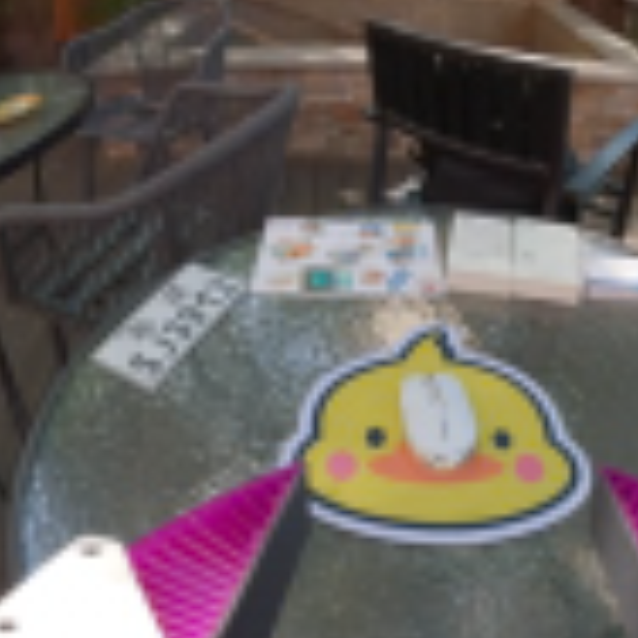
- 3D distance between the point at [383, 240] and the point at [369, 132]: 185.8 cm
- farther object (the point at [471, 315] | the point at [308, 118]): the point at [308, 118]
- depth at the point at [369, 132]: 242.2 cm
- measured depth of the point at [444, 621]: 35.7 cm
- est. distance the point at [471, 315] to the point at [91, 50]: 186.3 cm
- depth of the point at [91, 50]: 186.3 cm
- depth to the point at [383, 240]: 70.3 cm
